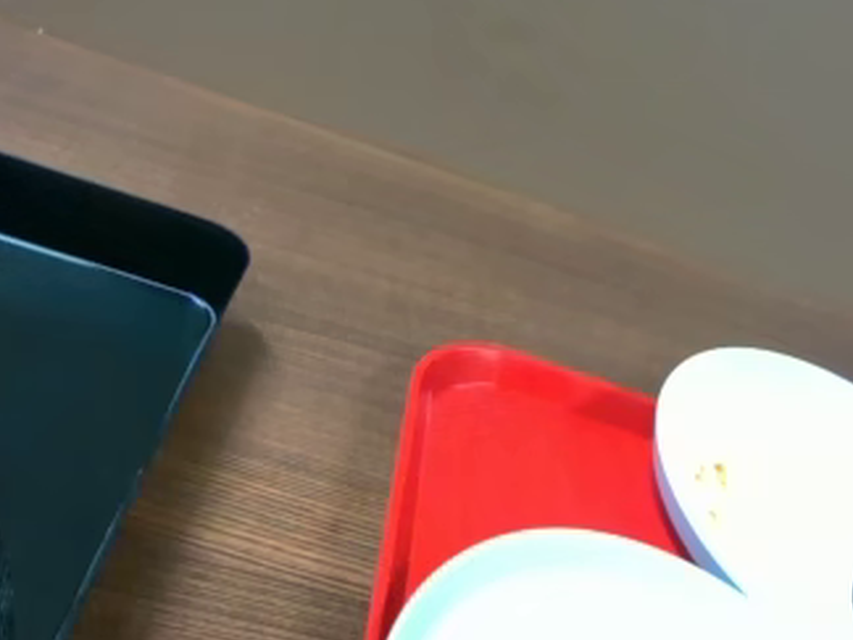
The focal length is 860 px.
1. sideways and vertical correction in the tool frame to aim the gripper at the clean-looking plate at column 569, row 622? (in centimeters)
4.9 cm right; 17.9 cm down
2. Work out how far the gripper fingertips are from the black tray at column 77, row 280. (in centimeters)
32.0 cm
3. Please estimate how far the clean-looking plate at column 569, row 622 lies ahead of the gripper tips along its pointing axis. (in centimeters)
14.6 cm
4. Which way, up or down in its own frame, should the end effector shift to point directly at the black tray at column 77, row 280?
down
